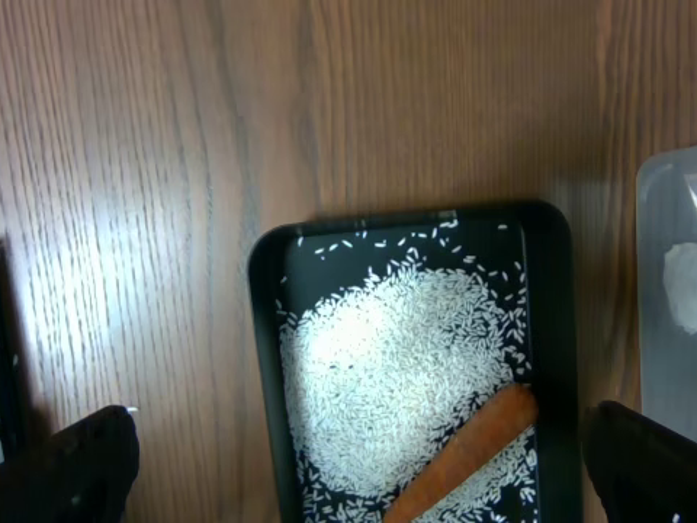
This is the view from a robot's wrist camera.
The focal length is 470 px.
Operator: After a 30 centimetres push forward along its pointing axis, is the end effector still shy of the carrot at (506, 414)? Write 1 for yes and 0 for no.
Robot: 0
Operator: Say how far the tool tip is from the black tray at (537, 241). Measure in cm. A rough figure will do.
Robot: 24
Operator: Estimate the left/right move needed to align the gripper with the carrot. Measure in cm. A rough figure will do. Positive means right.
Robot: 10
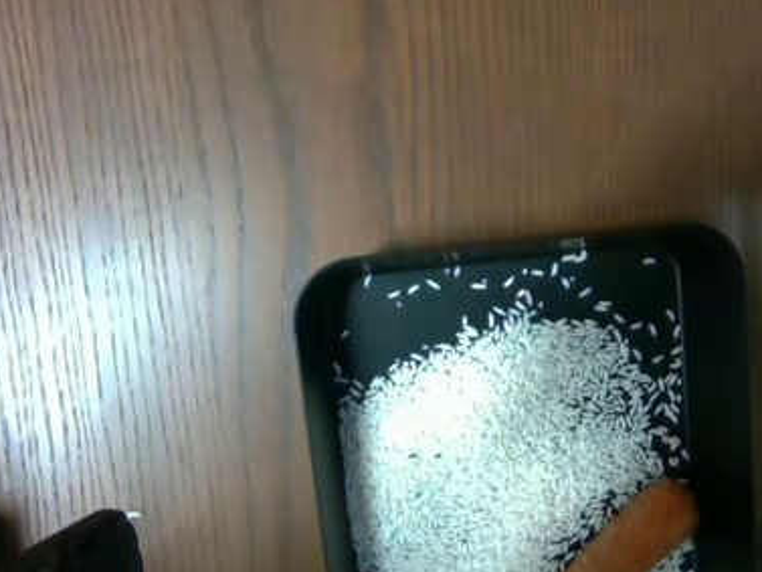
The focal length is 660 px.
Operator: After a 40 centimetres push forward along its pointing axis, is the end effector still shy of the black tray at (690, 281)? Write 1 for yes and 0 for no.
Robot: 0
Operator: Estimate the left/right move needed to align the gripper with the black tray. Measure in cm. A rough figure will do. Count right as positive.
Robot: 11
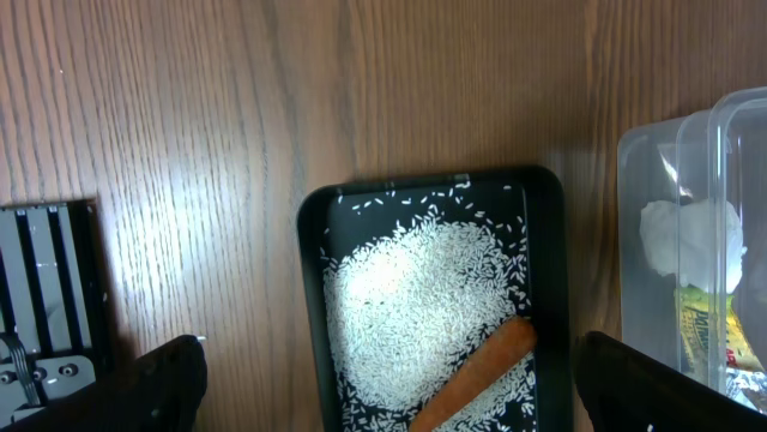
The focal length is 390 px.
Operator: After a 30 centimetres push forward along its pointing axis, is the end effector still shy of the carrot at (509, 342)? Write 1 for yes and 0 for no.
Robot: 0
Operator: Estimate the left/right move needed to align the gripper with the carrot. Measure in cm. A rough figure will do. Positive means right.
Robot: 10
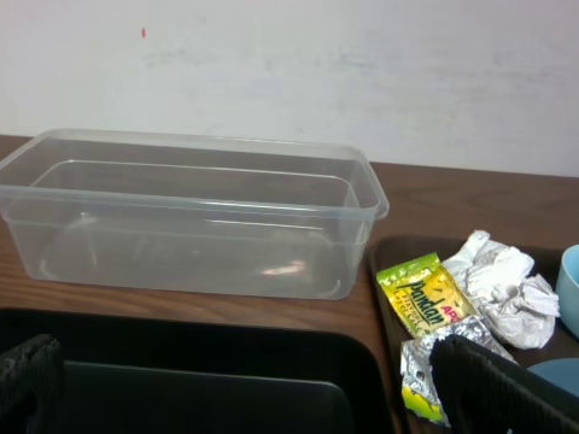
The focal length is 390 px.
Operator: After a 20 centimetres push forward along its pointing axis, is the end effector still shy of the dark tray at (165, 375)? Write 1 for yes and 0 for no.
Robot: 0
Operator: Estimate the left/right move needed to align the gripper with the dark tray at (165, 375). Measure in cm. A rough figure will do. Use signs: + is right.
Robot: -6
